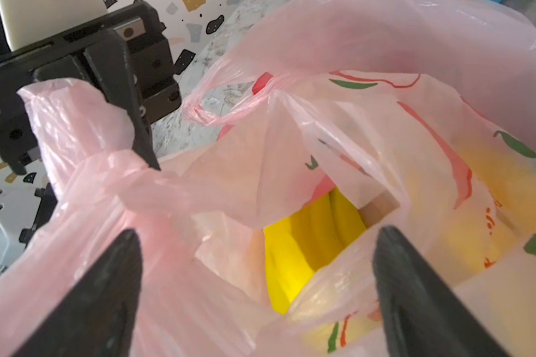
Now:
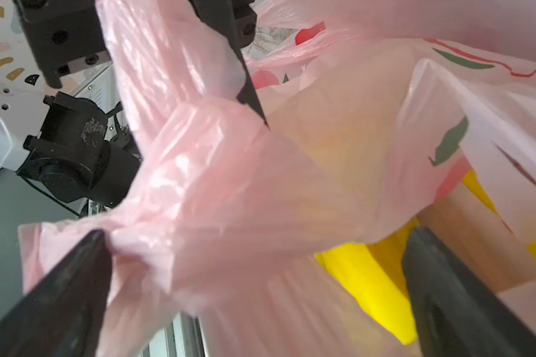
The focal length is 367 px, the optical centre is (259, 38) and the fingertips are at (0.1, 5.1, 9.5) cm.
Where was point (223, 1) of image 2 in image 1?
[125, 83]
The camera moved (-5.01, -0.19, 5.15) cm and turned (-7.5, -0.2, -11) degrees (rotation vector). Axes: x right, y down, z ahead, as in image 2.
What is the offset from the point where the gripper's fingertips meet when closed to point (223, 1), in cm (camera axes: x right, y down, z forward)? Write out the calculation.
Same point in image 1: (125, 83)
Lens distortion: small
Corrected for the turn = (125, 83) rotated by (7.5, 0.2, 11) degrees = (125, 9)
Parallax in x = 125 - 223 = -98 px
Pixels from centre = 125 - 259 = -134 px
Depth = (focal length * move right - pixels from centre * move ahead) / parallax = (367 * (-5.01) - (-134) * 5.15) / (-98) = (-1838.67 - (-690.1)) / (-98) = -1148.57 / (-98) = 11.7 cm
Right of the camera = (x - centre x) * depth / focal length = (223 - 259) * 11.7 / 367 = -1.1 cm
Down from the camera = (y - centre y) * depth / focal length = (1 - 38) * 11.7 / 367 = -1.2 cm
From the fingertips = (right, down, depth) - fingertips = (-1.1, -1.2, 11.7) - (0.1, 5.1, 9.5) = (-1.2, -6.3, 2.2) cm
Is that point where the fingertips would close? no
